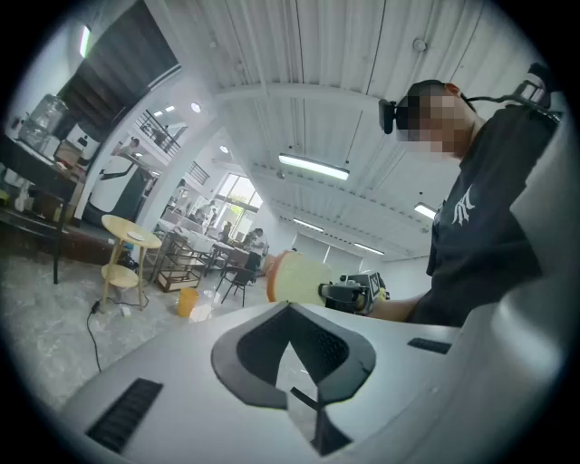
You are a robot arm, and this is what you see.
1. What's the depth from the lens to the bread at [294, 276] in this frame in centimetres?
23 cm
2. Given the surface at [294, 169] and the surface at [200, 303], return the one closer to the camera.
The surface at [200, 303]
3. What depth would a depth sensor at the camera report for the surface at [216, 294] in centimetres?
215 cm
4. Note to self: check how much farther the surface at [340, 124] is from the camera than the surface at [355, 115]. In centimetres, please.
21 cm
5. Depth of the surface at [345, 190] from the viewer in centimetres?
273 cm
